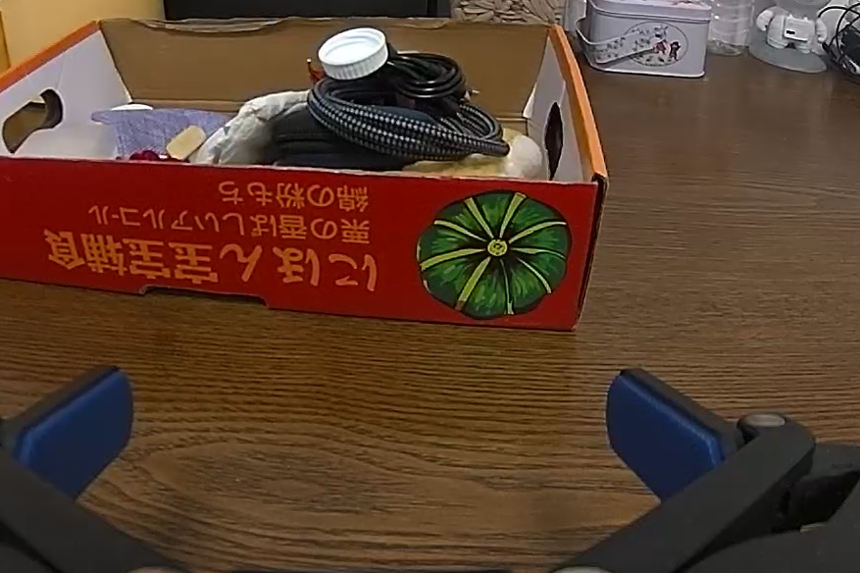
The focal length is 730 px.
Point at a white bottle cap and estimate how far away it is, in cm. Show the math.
Position in the image: (354, 53)
Edge pixels: (320, 64), (388, 44)
Apparent size = √((388 − 320)² + (64 − 44)²) = 71 px
Actual size ≈ 3.1 cm
Depth = focal length × actual size ÷ apparent size = 730 × 3.1 ÷ 71 = 31.9 cm
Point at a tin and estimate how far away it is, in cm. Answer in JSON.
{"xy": [646, 43], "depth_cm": 58.1}
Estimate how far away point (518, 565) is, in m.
0.198
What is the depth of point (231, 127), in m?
0.320
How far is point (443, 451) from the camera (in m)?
0.242
